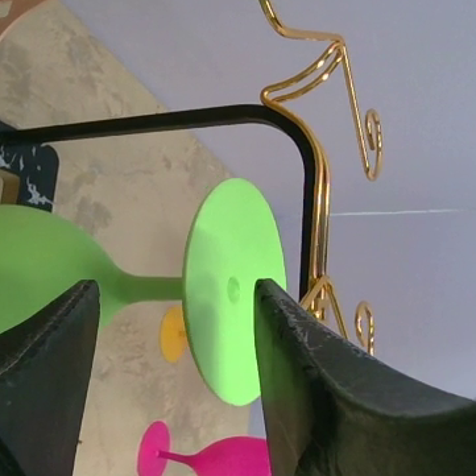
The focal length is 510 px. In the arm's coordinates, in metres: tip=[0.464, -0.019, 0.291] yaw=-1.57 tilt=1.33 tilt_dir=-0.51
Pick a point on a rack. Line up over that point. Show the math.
Rack: pixel (309, 199)
Spot straight below the gripper: (176, 289)
Error right in the picture: about 0.147 m
Error up in the picture: about 0.051 m
Picture right, in the arm's axes = (cos(yaw), sin(yaw)) = (cos(-1.57), sin(-1.57)) = (0.001, -1.000)
Picture up, in the arm's axes = (-sin(yaw), cos(yaw)) = (1.000, 0.001)
Move = error right * picture right + error up * picture up = 0.147 * (0.001, -1.000) + 0.051 * (1.000, 0.001) = (0.051, -0.147) m
Target = tip + move = (0.464, -0.019) + (0.051, -0.147) = (0.515, -0.166) m
Length of the move = sqrt(0.051^2 + (-0.147)^2) = 0.156 m
Lined up before moving (within 0.02 m)? 0.156 >= 0.02, so no
